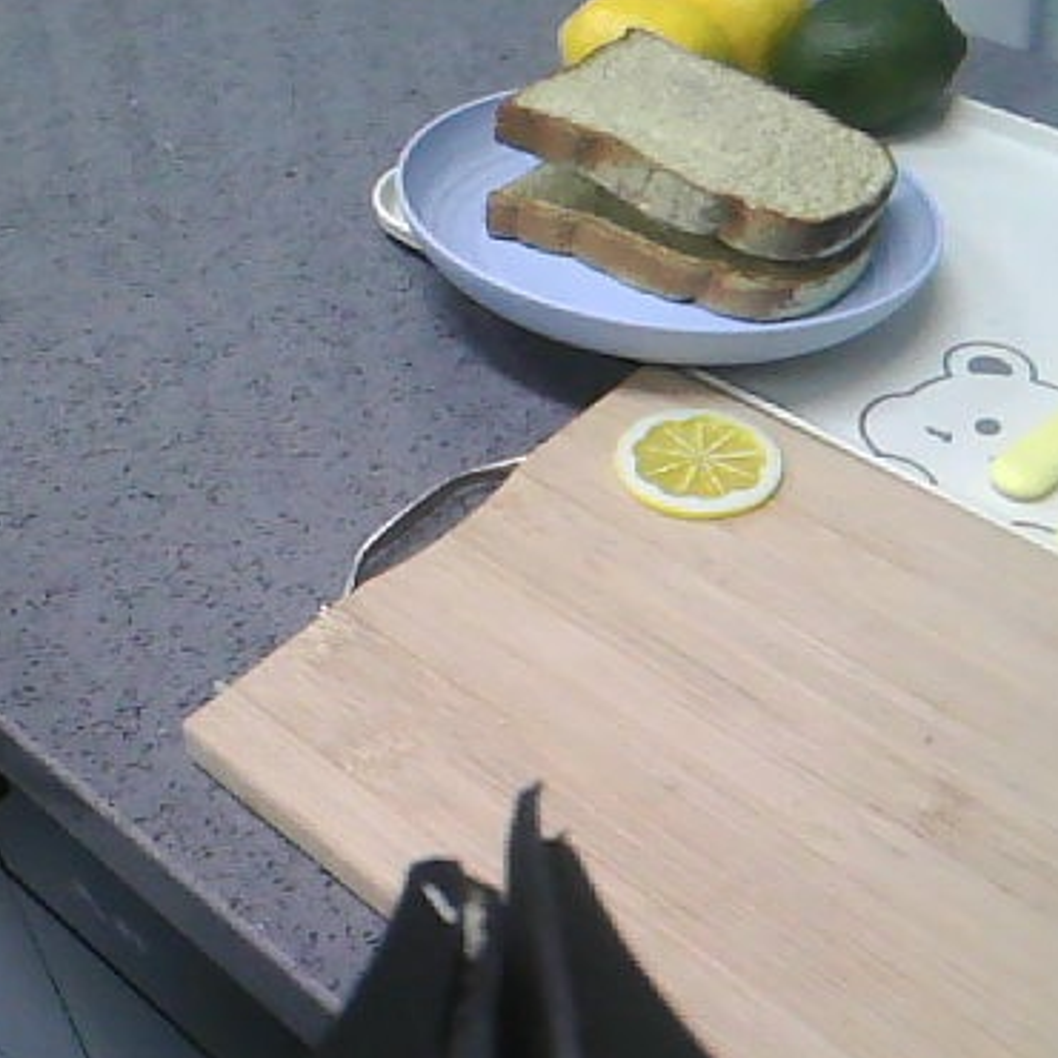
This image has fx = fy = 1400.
Depth check: which is nearer the camera, the cutting board at x=1005, y=867 or the bread at x=553, y=207?
cutting board

Looking at the picture, what's the actual width of the lemon at x=693, y=464? Use centimeters. Number only.
5.8

Range to the lemon at x=693, y=464? Use centimeters. Number only.
49.3

Give an estimate of the distance between the cutting board at x=1005, y=867 and the bread at x=553, y=207. Use centimeters. Number only.
31.9

